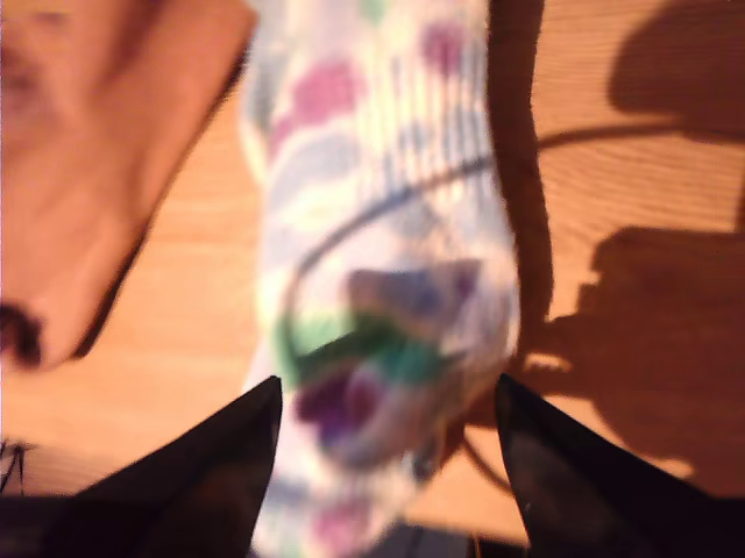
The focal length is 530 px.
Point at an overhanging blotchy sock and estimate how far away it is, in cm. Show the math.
Position in the image: (387, 233)
Opposite edges: (259, 280), (515, 271)
Span in pixels = sqrt((515 - 259)**2 + (280 - 271)**2) = 256 px
Physical span ~ 7.0 cm
Distance = focal length * physical span / span in pixels = 530 * 7.0 / 256 = 14.5 cm
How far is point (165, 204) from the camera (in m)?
0.20
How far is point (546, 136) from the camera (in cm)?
16.2
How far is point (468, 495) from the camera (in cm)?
18.0
